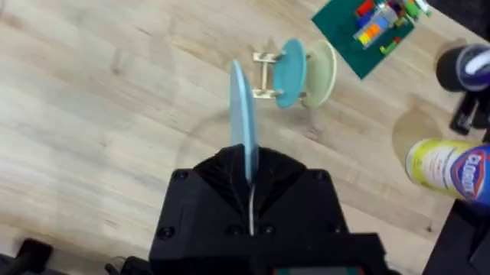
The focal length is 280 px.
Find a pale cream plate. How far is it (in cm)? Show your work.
Position in the image: (321, 72)
Edges: (317, 107), (323, 40)
Apparent size = sqrt((323 - 317)^2 + (107 - 40)^2) = 67 px
Real size ≈ 10.9 cm
Depth = focal length * real size / apparent size = 280 * 10.9 / 67 = 45.6 cm
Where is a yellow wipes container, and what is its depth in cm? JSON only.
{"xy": [452, 168], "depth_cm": 48.0}
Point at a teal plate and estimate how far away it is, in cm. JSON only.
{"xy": [291, 70], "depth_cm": 45.9}
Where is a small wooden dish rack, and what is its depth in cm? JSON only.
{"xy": [266, 72], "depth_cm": 52.3}
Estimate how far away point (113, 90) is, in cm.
49.0
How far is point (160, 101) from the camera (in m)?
0.50
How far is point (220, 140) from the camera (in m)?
0.53
